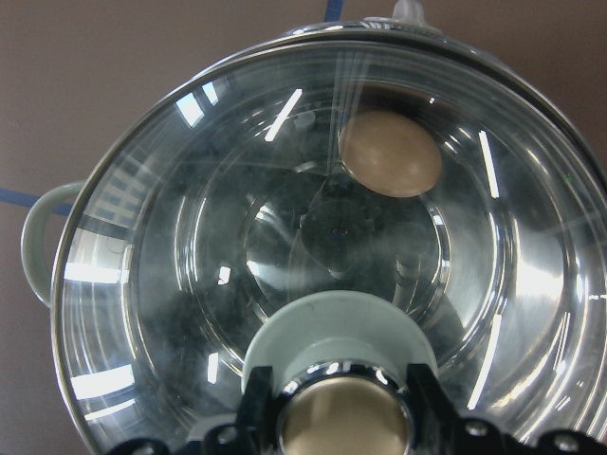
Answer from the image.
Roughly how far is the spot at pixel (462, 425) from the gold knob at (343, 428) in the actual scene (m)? 0.033
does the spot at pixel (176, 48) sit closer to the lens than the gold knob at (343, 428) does No.
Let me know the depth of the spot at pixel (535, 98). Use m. 0.166
